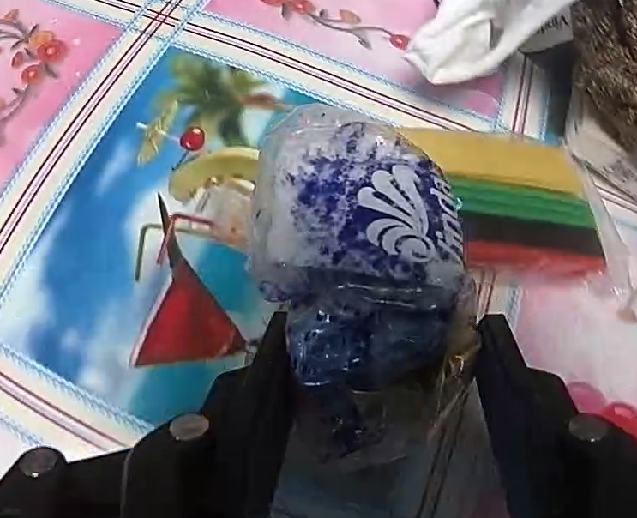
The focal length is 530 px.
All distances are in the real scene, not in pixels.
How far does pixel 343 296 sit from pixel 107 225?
0.09 metres

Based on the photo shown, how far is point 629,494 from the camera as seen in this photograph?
0.196ft

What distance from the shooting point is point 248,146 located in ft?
0.57

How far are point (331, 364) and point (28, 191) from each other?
120 millimetres

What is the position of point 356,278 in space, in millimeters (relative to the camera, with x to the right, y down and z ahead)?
(7, 4, 102)

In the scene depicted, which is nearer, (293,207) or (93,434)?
(293,207)

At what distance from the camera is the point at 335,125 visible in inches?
4.62

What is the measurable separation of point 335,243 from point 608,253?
0.417 ft

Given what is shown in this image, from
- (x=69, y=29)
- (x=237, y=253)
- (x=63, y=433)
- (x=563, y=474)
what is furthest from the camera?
(x=69, y=29)

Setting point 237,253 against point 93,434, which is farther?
point 237,253

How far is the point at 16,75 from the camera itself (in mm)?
171

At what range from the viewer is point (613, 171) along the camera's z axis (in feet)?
0.59

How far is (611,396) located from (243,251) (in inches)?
5.15

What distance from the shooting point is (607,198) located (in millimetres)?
186

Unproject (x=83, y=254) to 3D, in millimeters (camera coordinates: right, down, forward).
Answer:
(-73, 0, 152)

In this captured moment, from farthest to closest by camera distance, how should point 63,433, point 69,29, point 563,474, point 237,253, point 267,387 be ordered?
point 69,29 → point 237,253 → point 63,433 → point 267,387 → point 563,474

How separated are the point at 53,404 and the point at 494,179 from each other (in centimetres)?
15.1

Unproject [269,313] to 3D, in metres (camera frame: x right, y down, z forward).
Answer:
(-0.014, 0.016, 0.154)

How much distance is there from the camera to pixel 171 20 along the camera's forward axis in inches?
7.48

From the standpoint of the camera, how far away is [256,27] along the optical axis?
0.635ft

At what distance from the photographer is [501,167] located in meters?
0.16

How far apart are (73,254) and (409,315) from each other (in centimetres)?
10.7
